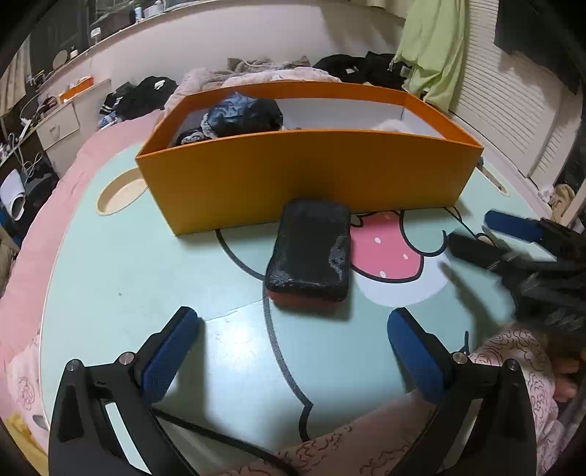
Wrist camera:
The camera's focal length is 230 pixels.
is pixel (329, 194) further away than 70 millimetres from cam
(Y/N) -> Y
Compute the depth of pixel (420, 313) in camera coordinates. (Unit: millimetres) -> 122 millimetres
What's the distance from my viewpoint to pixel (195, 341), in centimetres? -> 11 centimetres
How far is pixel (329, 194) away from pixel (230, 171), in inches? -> 3 inches
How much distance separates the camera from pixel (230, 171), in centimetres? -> 13 centimetres
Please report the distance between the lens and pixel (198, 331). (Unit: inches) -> 5 inches
